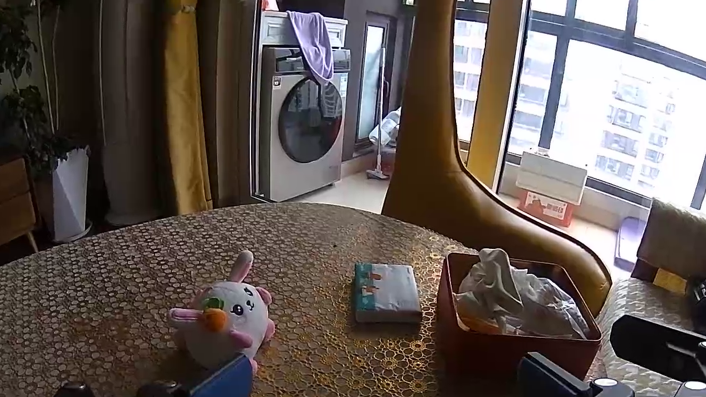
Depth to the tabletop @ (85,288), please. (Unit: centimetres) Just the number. 49.6
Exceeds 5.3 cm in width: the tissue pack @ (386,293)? yes
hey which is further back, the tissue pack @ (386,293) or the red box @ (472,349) tissue pack
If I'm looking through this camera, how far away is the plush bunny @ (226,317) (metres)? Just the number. 0.375
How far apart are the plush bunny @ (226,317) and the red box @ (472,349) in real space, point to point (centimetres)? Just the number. 25.3
